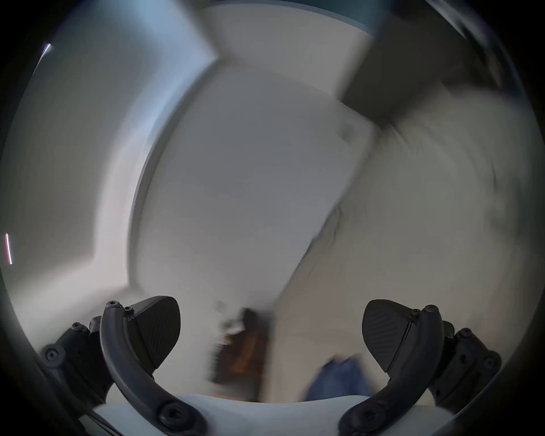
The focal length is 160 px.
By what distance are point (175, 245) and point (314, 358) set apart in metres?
1.689

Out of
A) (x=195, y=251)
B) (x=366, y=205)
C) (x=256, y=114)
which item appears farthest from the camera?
(x=195, y=251)

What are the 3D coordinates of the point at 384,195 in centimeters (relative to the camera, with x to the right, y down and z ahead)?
(52.5, -10.8, 63.7)

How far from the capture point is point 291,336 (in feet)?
2.737

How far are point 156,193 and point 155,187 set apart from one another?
2.65 inches

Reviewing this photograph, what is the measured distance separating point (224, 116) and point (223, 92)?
13.04 inches

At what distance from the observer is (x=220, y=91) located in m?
1.302

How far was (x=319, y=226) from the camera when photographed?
1.358m

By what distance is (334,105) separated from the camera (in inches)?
46.53

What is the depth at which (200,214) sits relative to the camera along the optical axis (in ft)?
4.877

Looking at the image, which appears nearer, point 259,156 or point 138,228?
point 259,156

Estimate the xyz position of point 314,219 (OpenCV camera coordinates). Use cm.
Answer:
(35.4, 0.4, 135.5)

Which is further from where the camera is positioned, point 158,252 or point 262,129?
point 158,252

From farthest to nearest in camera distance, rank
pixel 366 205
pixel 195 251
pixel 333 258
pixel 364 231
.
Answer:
pixel 195 251, pixel 333 258, pixel 366 205, pixel 364 231

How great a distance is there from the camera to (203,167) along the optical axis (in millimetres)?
1421

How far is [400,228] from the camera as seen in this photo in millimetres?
443

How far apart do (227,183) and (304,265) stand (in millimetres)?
1021

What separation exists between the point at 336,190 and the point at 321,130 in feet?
1.812

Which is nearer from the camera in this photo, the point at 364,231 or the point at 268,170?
the point at 364,231

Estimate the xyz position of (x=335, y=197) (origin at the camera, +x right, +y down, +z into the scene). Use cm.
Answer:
(53.1, -18.2, 130.6)

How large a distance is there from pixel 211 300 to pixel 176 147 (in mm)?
1744

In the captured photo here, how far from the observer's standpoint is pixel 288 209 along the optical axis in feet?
4.502

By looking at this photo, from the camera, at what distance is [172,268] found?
1639 millimetres
